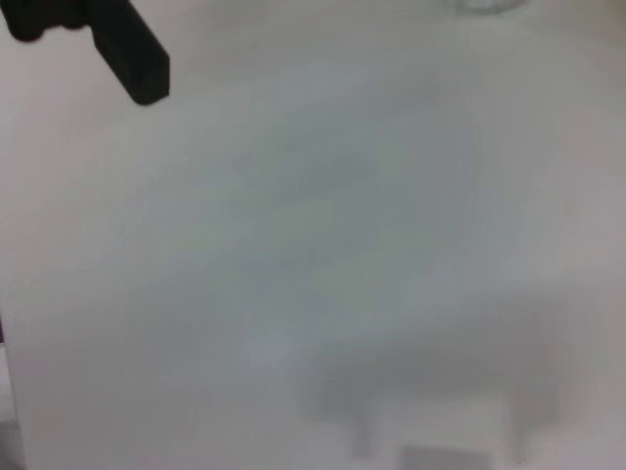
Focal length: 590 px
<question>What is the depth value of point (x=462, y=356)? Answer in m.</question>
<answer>Maybe 0.23 meters.</answer>
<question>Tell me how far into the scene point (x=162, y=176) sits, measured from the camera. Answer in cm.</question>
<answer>It's about 26 centimeters away.</answer>
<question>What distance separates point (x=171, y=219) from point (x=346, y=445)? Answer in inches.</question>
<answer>Roughly 5 inches.</answer>
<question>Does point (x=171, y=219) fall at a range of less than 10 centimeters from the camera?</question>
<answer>no</answer>
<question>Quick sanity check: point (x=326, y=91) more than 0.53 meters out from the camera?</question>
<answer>no</answer>
